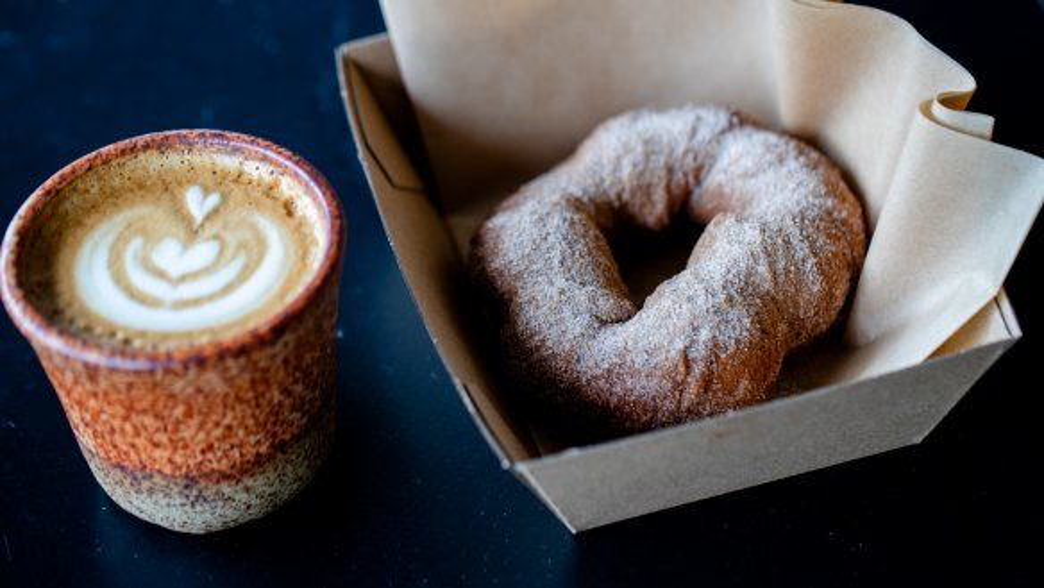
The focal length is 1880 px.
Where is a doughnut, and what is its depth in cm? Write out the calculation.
Pixel: (696, 310)
Edge pixels: (499, 331), (857, 199)
Apparent size = √((857 - 499)² + (331 - 199)²) = 382 px
True size ≈ 9.5 cm
Distance from the camera = focal length × true size / apparent size = 1880 × 9.5 / 382 = 46.8 cm
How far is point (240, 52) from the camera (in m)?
0.58
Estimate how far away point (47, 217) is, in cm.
42.3
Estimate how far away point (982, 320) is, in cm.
43.1
